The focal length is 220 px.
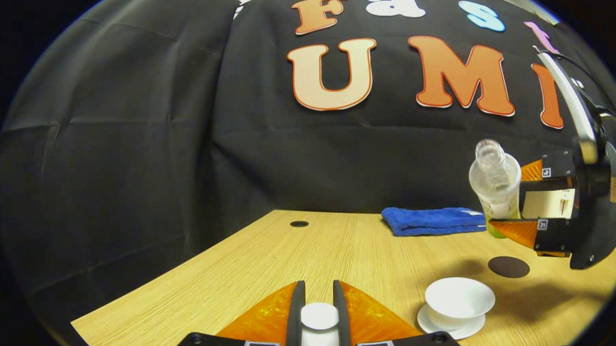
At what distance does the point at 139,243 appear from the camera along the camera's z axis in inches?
16.94

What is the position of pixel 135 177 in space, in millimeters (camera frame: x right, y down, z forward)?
(-460, 0, 440)

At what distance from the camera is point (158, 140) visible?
1.682ft

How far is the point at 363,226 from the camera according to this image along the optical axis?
61.3 cm

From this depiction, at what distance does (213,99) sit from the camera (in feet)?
2.527

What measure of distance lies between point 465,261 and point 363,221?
0.369 m

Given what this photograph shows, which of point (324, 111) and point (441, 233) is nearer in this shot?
point (441, 233)

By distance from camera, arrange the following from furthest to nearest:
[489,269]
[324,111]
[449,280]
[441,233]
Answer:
[324,111] > [441,233] > [489,269] > [449,280]

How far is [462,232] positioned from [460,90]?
0.507 metres

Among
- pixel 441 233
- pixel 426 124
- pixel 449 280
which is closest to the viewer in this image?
pixel 449 280

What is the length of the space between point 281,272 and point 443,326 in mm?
298

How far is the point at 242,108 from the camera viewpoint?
795mm

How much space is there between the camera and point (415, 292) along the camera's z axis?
0.862 feet

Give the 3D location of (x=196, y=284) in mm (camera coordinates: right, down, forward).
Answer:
(-194, 209, 287)

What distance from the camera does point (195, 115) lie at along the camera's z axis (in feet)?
2.181

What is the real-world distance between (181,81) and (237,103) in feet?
0.861

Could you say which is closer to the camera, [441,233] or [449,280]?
[449,280]

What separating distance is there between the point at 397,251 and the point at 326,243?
172 mm

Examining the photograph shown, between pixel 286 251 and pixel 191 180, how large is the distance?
423mm

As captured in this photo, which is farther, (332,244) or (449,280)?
(332,244)

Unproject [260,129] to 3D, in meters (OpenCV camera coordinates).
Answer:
(-0.180, -0.189, 0.789)

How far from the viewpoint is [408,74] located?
0.602m

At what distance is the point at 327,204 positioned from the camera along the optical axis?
2.509ft
